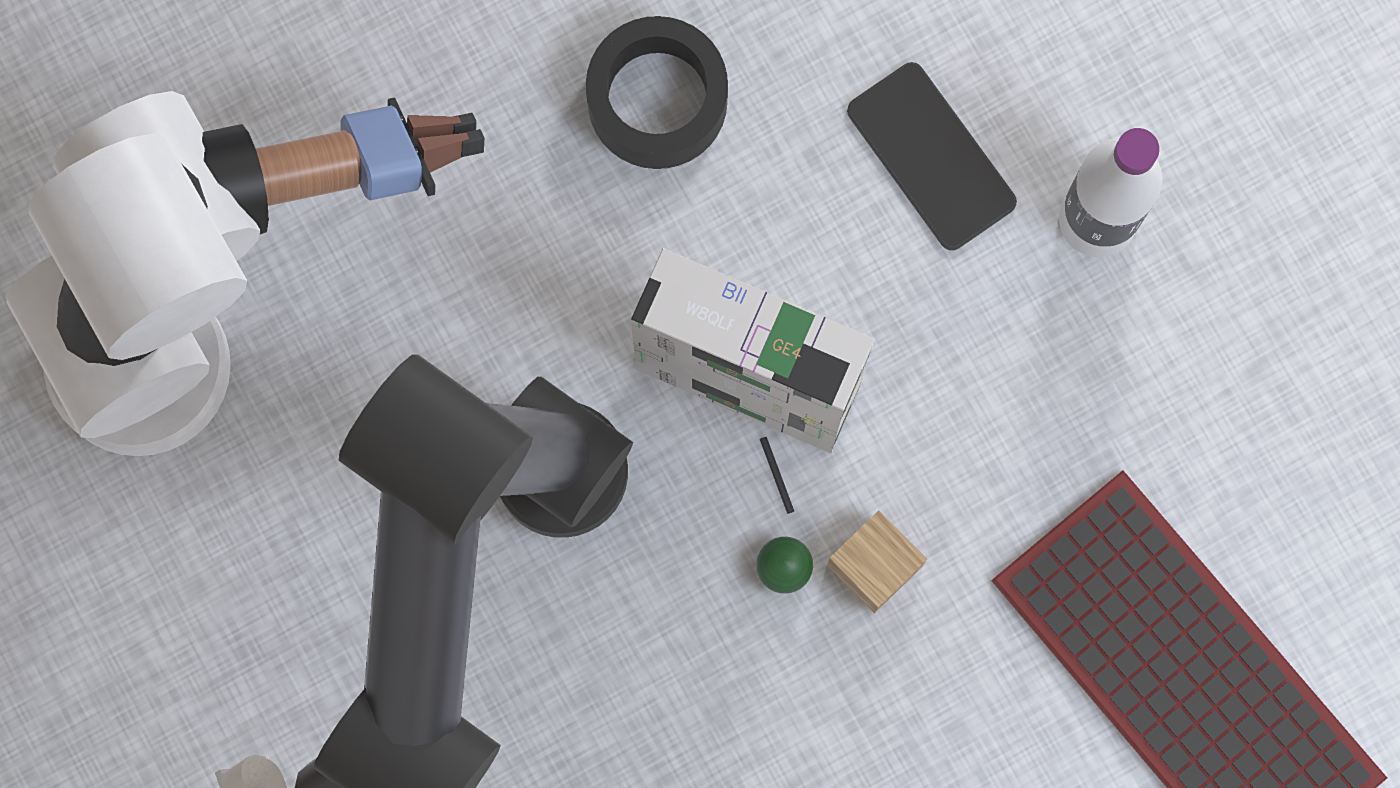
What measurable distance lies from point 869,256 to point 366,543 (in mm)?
441

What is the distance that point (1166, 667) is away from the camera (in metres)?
2.467

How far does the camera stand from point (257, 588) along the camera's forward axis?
2.492m

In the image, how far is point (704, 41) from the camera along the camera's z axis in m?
2.511

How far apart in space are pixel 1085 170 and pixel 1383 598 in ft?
1.333

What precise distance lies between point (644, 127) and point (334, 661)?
18.61 inches

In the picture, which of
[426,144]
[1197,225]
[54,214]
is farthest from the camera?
[1197,225]

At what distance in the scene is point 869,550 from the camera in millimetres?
2446

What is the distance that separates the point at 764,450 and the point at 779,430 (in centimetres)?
1.9

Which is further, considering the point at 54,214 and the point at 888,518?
the point at 888,518

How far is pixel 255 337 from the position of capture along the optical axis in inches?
99.31

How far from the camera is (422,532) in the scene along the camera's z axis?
189.9cm

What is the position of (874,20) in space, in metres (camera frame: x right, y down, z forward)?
(0.135, -0.290, 2.564)

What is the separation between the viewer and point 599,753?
8.112 feet

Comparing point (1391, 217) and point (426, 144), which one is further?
point (1391, 217)

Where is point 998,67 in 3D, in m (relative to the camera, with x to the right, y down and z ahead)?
(0.231, -0.253, 2.558)

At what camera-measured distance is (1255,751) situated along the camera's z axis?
2458 mm
